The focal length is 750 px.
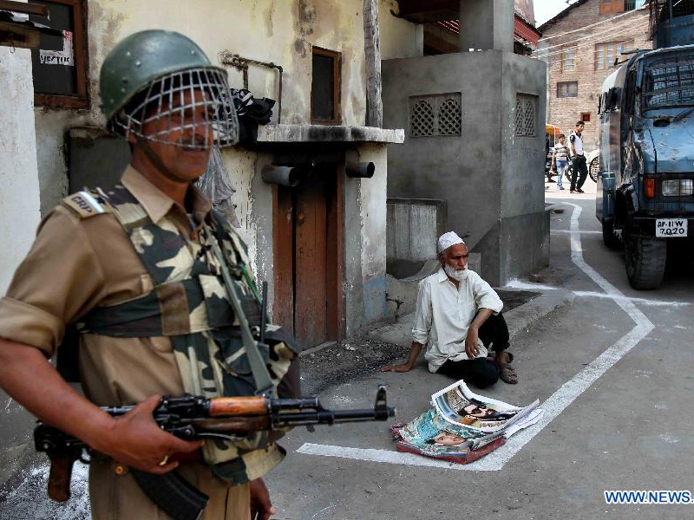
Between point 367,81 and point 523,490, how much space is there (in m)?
4.69

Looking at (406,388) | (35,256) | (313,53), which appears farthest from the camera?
(313,53)

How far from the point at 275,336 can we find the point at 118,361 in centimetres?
41

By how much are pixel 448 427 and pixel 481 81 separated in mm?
5476

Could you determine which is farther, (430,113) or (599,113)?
(599,113)

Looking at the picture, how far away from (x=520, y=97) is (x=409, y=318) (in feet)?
11.8

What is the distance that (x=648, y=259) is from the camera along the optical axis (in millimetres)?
8492

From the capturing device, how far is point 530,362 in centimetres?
623

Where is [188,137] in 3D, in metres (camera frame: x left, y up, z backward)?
(0.34, 0.27, -1.62)

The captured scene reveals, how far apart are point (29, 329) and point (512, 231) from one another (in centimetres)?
837

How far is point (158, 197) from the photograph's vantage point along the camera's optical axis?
5.35 ft

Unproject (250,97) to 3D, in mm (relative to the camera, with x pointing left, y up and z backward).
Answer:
(698, 1175, -5402)

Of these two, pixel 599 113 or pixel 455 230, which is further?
pixel 599 113

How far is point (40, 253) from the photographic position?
1.46m

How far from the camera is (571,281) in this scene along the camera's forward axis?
382 inches

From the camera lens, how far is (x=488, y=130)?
354 inches

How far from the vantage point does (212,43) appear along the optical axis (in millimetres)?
5548

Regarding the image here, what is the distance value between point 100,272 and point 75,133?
3.15 metres

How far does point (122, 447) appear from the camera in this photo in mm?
1436

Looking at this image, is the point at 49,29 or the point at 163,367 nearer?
the point at 163,367

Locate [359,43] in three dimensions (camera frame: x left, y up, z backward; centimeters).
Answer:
(-12, 212, -734)

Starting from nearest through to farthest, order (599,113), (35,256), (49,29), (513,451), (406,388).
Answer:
(35,256)
(49,29)
(513,451)
(406,388)
(599,113)

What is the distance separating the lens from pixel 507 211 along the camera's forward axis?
9.25m
